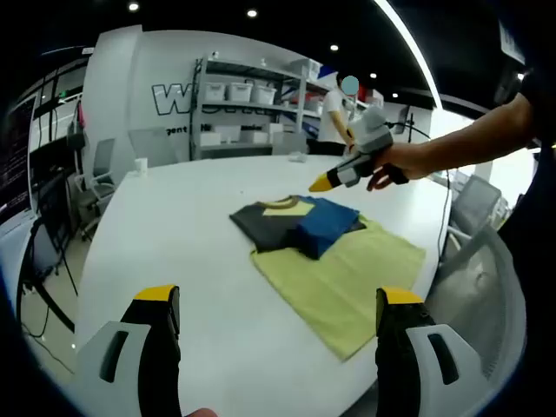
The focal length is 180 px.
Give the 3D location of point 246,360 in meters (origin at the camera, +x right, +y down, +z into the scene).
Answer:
(-0.040, 0.172, 0.154)

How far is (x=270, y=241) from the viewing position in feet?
1.188

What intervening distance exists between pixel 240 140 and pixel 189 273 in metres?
2.596

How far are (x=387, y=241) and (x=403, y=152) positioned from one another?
24.2 centimetres

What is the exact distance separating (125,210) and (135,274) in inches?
11.82

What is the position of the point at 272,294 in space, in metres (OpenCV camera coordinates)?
(-0.013, 0.127, 0.253)

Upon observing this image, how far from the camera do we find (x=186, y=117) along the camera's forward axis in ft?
7.004

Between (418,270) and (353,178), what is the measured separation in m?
0.255

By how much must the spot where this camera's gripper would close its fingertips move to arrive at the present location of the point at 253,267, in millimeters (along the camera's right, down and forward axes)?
(-46, 50, 178)

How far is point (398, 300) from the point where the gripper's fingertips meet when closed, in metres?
0.082

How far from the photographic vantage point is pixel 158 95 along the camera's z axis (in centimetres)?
173.7

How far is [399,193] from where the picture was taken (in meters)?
0.825

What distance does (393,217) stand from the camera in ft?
1.774

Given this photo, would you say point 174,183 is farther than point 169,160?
No

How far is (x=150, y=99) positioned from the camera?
5.525 feet

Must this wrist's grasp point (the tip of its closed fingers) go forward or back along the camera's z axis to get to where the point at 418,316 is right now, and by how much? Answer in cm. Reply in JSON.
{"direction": "back", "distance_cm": 6.5}

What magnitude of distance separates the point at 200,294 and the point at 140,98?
271.5 cm

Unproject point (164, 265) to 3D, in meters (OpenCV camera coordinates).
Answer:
(-0.206, 0.101, 0.268)

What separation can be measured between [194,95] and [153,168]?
1877 millimetres

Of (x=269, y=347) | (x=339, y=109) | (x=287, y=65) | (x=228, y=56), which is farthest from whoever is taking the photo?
(x=287, y=65)

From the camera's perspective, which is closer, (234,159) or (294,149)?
(234,159)

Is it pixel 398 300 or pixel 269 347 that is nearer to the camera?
pixel 398 300

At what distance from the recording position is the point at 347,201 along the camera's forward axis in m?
0.623

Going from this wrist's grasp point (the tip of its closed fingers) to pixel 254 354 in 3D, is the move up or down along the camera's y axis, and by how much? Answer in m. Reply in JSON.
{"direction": "down", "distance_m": 0.119}

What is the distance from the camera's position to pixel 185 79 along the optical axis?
6.113 ft

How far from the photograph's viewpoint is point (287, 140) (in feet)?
7.660

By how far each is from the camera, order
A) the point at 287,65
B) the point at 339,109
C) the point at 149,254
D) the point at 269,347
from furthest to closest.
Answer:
the point at 287,65 > the point at 339,109 > the point at 149,254 > the point at 269,347
